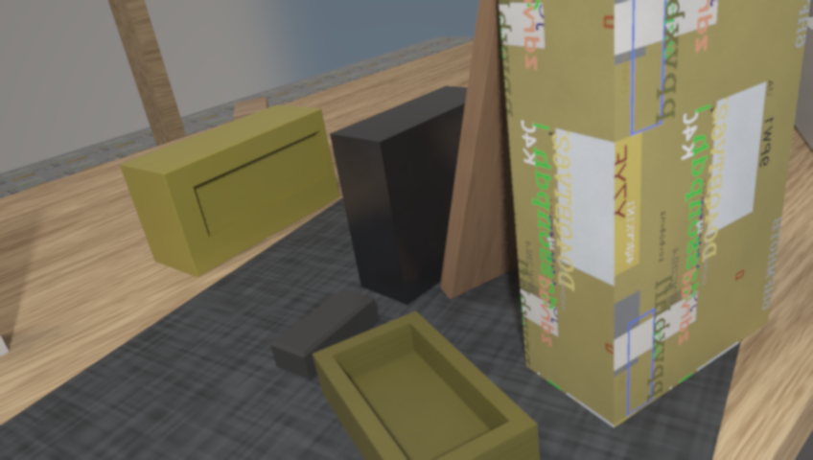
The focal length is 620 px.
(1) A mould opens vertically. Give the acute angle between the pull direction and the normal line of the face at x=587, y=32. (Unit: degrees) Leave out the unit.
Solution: 90
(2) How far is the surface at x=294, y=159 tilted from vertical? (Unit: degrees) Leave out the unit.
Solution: 0
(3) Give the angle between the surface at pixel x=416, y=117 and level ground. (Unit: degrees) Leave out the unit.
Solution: 0
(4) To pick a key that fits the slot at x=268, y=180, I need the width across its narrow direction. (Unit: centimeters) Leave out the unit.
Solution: 3.3
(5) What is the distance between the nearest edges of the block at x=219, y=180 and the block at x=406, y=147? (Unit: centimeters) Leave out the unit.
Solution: 10.3
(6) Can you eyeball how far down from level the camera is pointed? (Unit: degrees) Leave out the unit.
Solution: 26
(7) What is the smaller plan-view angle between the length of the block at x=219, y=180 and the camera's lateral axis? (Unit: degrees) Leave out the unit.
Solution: 52
